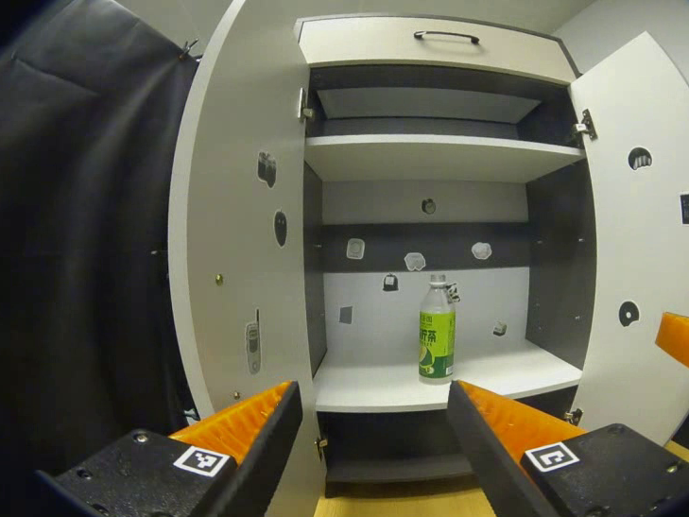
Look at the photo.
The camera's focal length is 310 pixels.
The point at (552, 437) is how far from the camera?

roughly 7.4 cm

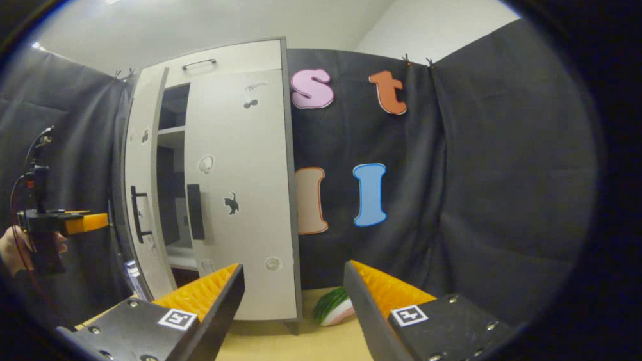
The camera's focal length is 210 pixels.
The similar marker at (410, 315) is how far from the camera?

roughly 6.9 cm

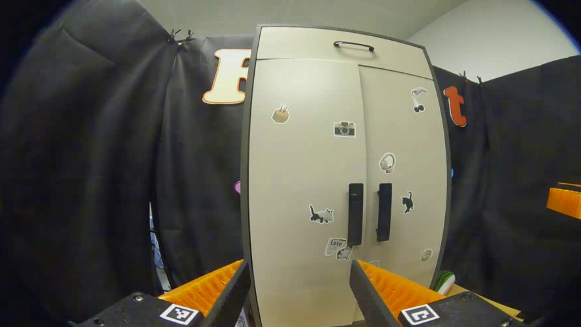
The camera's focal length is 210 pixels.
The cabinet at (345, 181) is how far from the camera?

roughly 40.7 cm

